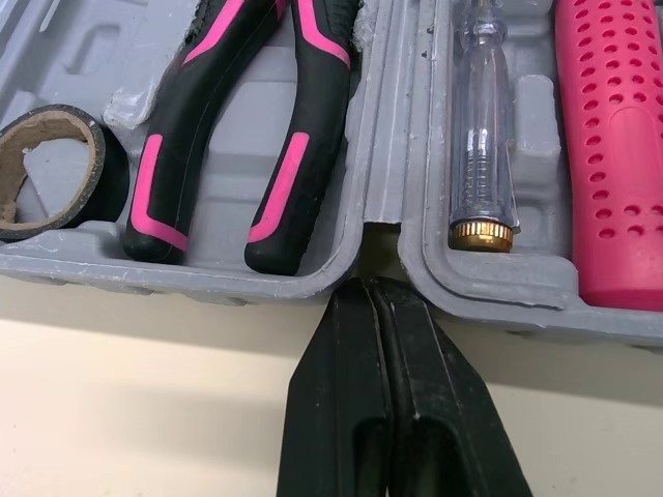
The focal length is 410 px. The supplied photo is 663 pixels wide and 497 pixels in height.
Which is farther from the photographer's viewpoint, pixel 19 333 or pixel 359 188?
pixel 19 333

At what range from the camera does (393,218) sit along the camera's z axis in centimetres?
8.3

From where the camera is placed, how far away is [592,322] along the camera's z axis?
0.234 ft

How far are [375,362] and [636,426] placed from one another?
2.49 inches

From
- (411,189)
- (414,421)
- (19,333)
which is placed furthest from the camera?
(19,333)

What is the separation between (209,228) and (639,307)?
9.7cm

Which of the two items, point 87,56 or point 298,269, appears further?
point 87,56

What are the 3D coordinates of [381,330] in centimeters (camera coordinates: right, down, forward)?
(0.9, 1.5, 7.7)

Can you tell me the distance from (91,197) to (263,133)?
0.047m

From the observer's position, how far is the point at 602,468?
0.274 ft

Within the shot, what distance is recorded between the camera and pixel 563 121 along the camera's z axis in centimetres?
10.2

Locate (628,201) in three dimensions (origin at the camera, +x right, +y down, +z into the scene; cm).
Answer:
(5.8, -1.0, 8.0)

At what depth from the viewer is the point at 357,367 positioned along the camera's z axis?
0.063 m

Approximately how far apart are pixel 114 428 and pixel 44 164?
7.5 cm

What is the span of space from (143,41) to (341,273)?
0.097 m

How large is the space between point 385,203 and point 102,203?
0.247 ft

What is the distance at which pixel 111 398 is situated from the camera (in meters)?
0.100

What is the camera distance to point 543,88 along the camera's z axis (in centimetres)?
10.4

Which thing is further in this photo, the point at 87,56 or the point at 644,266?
the point at 87,56

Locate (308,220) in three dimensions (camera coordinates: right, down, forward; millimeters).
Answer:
(-5, -7, 92)

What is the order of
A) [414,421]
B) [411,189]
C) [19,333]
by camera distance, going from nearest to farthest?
1. [414,421]
2. [411,189]
3. [19,333]

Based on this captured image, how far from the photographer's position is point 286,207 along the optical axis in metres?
0.089

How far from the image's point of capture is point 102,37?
130 millimetres
